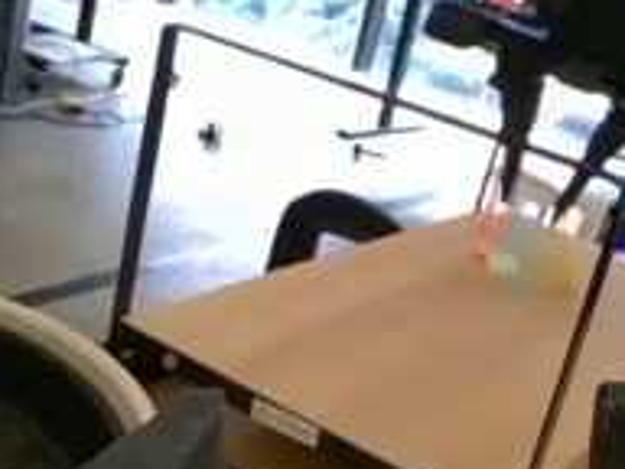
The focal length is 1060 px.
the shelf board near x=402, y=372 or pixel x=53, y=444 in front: pixel x=53, y=444
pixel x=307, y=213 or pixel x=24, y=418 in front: pixel x=24, y=418
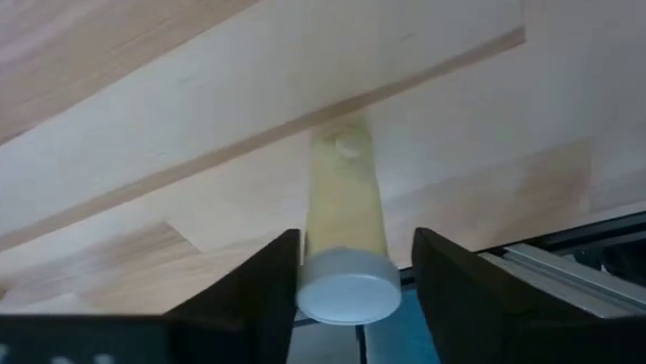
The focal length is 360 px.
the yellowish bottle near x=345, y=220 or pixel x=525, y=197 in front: the yellowish bottle near x=345, y=220
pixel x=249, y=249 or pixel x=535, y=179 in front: pixel x=535, y=179
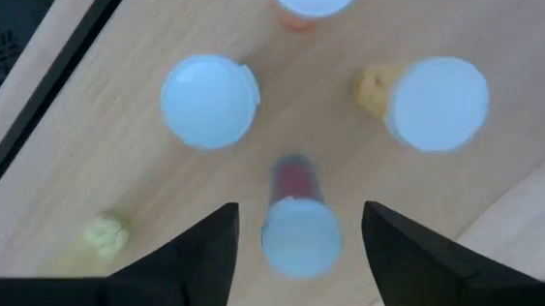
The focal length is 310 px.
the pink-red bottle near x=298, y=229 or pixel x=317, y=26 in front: the pink-red bottle near x=298, y=229
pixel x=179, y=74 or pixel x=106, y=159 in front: pixel x=179, y=74
